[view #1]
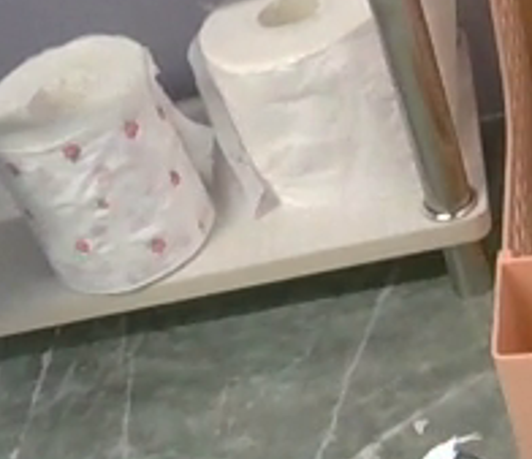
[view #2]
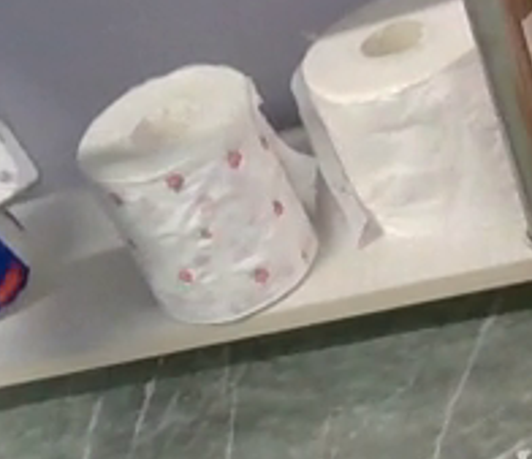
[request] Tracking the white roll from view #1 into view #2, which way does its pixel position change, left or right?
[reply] Right.
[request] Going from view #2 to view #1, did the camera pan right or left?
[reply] Right.
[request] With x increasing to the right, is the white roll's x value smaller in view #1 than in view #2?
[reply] Yes.
